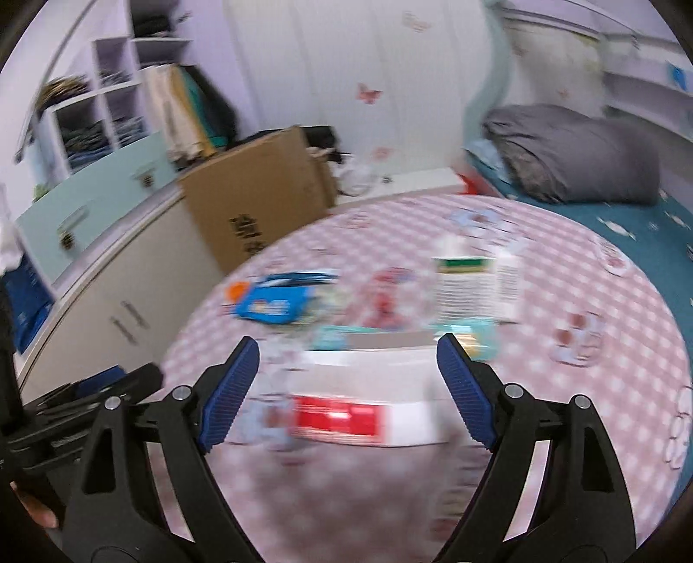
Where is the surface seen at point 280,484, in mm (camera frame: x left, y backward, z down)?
(46, -131, 147)

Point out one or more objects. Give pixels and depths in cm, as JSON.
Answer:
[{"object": "teal packet", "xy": [477, 339], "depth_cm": 17.7}, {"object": "red-and-white carton", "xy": [359, 411], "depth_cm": 16.1}, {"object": "white-and-green box", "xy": [468, 285], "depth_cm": 19.4}, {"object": "orange cap", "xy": [236, 290], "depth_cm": 31.2}, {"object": "blue wrapper", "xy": [273, 304], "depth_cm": 26.9}]

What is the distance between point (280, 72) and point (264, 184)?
2.800 feet

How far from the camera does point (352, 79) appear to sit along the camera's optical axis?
115.7 cm

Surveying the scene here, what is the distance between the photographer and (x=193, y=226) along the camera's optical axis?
0.952 meters

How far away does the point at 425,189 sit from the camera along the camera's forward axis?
119.8 centimetres

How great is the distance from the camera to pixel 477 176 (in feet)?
4.032

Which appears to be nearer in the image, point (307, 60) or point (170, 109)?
point (170, 109)

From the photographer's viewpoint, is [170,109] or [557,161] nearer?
[557,161]

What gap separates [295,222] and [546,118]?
4.199 feet

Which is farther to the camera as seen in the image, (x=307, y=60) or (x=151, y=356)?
(x=307, y=60)

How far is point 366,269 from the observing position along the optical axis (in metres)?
0.302

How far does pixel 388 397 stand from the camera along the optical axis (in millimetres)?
165

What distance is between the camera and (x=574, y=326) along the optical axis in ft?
0.533

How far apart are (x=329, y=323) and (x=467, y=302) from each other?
0.415 ft

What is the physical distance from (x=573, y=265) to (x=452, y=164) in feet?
4.469

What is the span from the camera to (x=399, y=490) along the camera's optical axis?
0.117 m

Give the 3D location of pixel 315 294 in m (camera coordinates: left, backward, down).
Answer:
(0.036, -0.286, 0.030)
